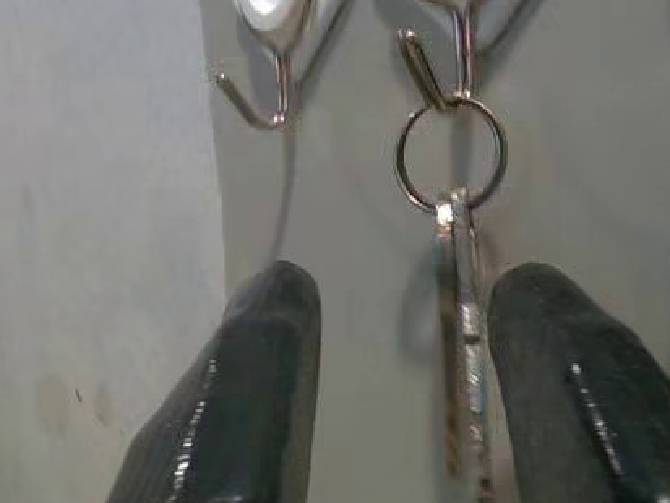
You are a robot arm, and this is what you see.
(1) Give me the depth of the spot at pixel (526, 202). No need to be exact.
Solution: ~5 in
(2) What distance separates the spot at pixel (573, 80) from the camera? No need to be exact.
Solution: ~5 in
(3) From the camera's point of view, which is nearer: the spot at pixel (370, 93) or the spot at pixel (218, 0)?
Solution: The spot at pixel (370, 93)
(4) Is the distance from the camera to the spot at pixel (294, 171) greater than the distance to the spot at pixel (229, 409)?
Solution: Yes
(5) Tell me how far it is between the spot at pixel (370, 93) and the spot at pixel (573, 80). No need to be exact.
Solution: ~2 in
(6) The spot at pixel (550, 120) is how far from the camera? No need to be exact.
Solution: ~5 in
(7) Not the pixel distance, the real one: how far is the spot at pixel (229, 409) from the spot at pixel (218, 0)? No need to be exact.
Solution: ~7 in
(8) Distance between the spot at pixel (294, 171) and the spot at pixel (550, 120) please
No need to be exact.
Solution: ~4 in
